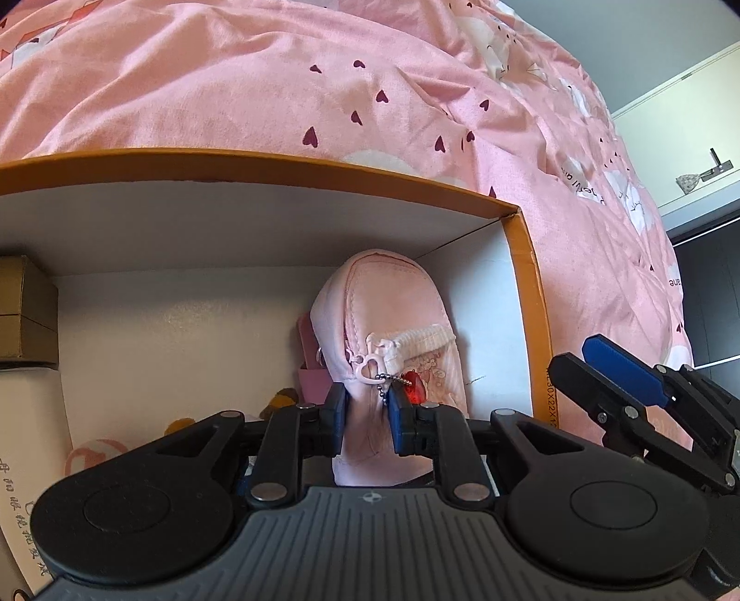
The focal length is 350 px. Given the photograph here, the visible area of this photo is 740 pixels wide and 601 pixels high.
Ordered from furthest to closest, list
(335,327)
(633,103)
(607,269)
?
(633,103) > (607,269) > (335,327)

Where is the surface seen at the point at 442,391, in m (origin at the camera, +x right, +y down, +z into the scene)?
(0.035, 0.040, 0.161)

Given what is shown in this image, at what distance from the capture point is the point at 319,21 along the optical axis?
26.5cm

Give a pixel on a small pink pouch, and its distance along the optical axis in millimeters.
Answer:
(393, 324), 151 millimeters

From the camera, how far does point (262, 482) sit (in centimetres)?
6.2

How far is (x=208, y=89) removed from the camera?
0.542 feet

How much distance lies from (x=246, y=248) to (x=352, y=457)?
11.2 centimetres

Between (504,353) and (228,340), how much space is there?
0.153m

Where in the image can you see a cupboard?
(685, 130)

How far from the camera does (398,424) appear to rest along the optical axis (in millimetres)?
104

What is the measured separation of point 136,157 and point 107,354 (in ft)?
0.401

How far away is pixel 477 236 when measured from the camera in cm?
18.6

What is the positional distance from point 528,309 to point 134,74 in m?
0.282

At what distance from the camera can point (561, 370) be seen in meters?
0.142

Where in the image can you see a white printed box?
[33,439]

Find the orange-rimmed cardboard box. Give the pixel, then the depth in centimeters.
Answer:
(523,278), 16.4 centimeters

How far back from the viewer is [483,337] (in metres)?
0.189

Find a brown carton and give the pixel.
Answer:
(28,315)

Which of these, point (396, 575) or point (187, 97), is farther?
point (187, 97)

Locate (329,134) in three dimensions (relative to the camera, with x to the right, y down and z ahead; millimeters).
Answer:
(-27, -111, 200)

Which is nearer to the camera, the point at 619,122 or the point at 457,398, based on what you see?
the point at 457,398

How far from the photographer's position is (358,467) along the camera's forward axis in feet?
0.457
